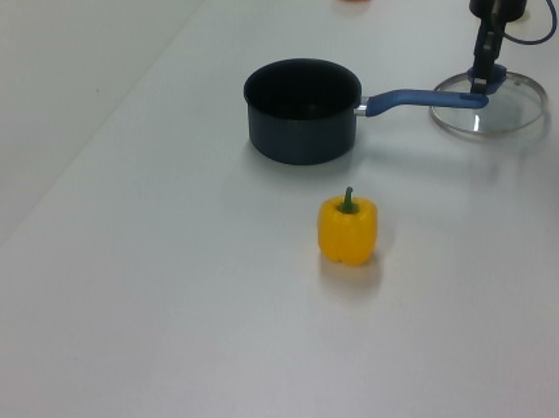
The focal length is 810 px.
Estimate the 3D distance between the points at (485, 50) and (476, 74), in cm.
4.7
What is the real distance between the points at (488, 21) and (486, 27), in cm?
0.9
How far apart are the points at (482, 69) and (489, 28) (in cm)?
6.3
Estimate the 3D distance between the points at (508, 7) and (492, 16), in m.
0.024
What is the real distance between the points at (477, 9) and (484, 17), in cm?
1.4
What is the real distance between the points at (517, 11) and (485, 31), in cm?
4.9
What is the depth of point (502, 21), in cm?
110.6
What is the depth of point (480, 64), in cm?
112.6
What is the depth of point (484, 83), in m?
1.168
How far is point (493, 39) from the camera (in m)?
1.125
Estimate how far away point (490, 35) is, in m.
1.122
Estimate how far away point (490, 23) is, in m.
1.112
